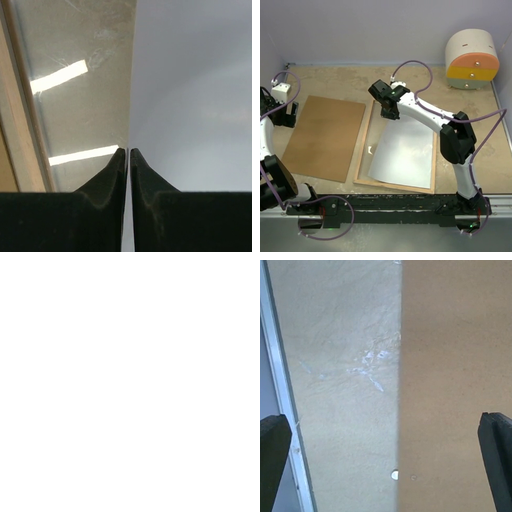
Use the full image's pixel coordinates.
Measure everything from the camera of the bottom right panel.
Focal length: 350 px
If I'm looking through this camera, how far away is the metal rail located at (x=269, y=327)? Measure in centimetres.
31.6
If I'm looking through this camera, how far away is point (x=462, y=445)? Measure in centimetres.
28.3
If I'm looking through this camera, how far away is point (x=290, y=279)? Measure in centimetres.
28.7
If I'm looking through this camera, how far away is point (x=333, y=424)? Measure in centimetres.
30.5
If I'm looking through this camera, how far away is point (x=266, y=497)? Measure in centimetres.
12.9
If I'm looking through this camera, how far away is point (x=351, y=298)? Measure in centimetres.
27.9
